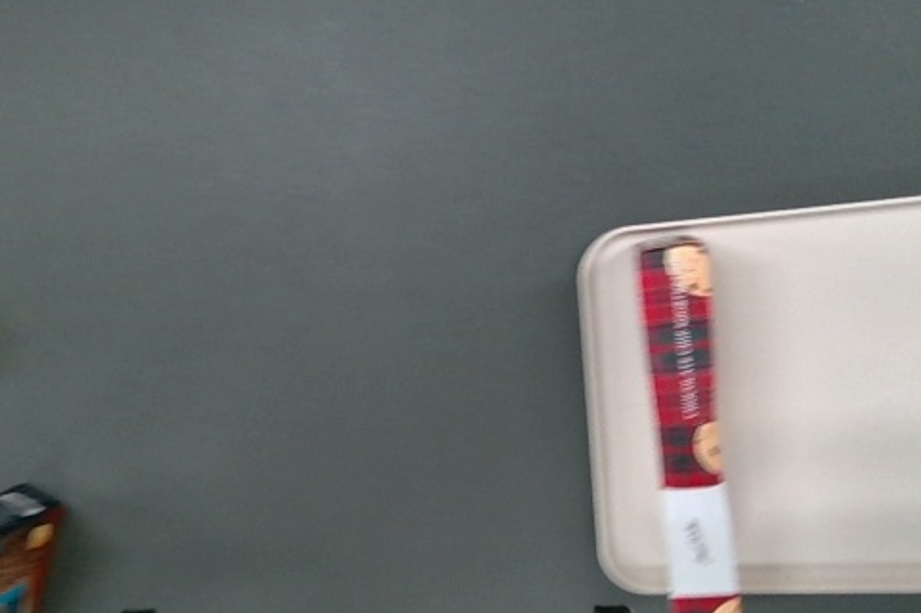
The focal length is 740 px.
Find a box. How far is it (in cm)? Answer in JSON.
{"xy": [686, 426], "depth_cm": 43.5}
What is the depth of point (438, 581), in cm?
59.0
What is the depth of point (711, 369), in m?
0.43
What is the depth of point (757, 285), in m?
0.50
